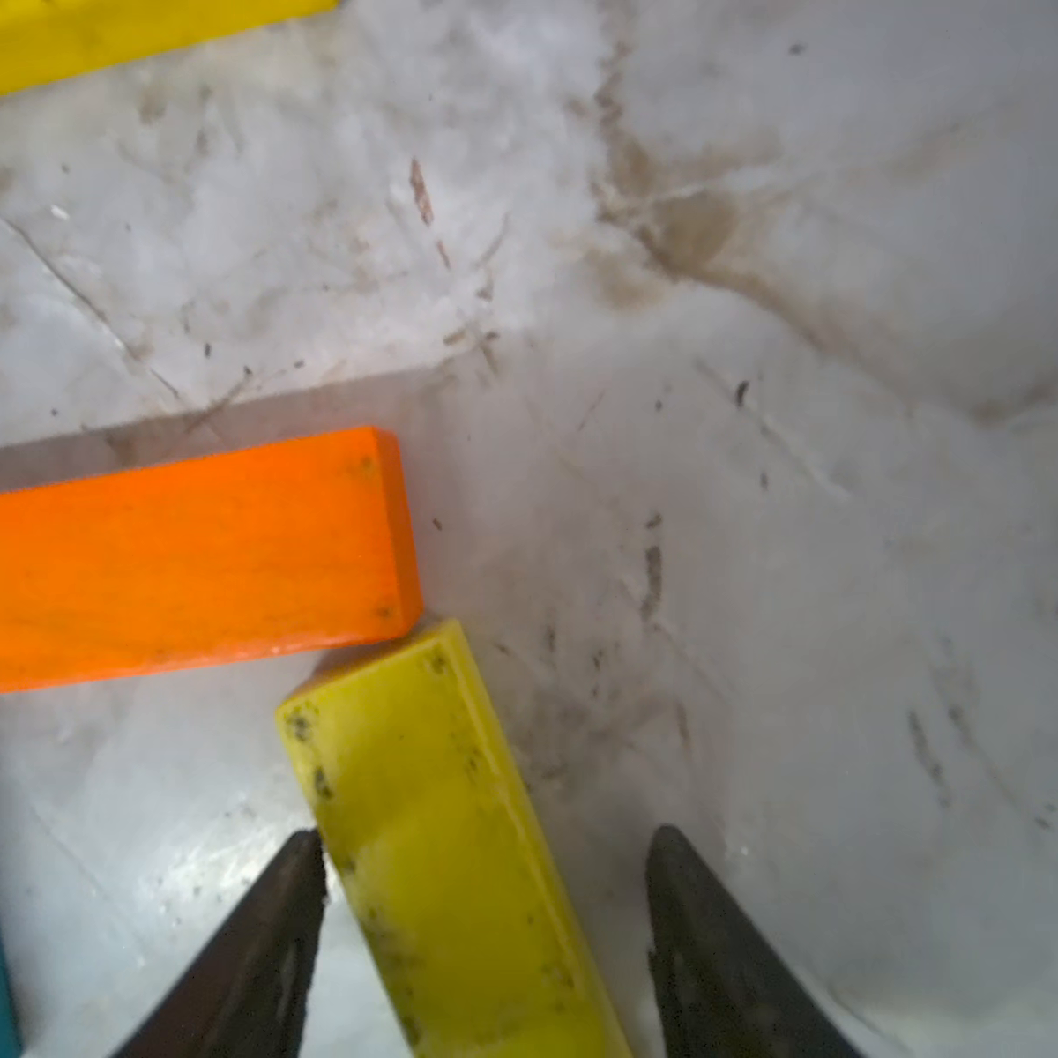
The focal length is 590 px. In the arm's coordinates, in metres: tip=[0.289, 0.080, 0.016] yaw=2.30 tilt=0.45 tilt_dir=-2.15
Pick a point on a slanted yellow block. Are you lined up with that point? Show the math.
Slanted yellow block: at (440, 826)
Where the gripper would land: (491, 863)
Gap right in the picture ≈ -0.007 m
Gap up in the picture ≈ 0.010 m
Picture right, in the arm's axes = (cos(yaw), sin(yaw)) = (cos(2.30), sin(2.30)) = (-0.666, 0.746)
Picture up, in the arm's axes = (-sin(yaw), cos(yaw)) = (-0.746, -0.666)
Move = gap right × picture right + gap up × picture up = -0.007 × (-0.666, 0.746) + 0.010 × (-0.746, -0.666) = (-0.003, -0.012) m
Goal = tip + move = (0.289, 0.080) + (-0.003, -0.012) = (0.286, 0.068) m
Length of the move = √((-0.003)² + (-0.012)²) = 0.012 m
Lined up (within 0.02 m)? 0.012 < 0.02, so yes
